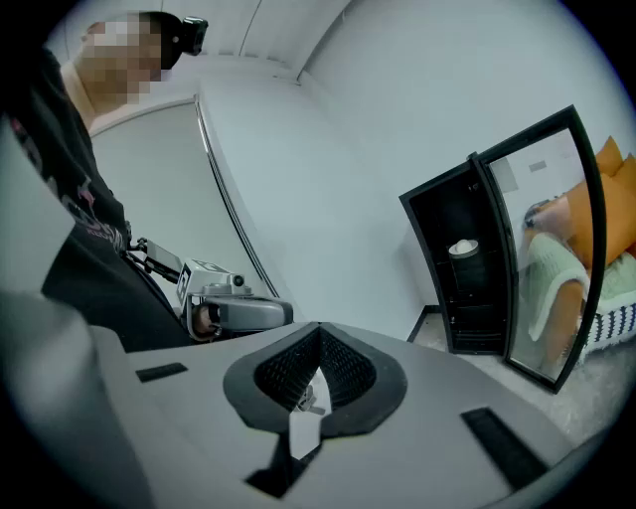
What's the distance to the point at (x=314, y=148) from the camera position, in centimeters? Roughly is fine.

Maybe 88 cm.

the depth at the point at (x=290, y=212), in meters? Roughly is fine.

0.68 m from the camera.

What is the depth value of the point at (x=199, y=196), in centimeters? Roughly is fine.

The point at (x=199, y=196) sits about 62 cm away.

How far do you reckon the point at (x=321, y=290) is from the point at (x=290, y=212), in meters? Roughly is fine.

My estimate is 0.39 m.

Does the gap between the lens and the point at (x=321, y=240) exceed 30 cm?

yes

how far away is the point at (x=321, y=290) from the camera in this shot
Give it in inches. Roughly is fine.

About 26 in from the camera.

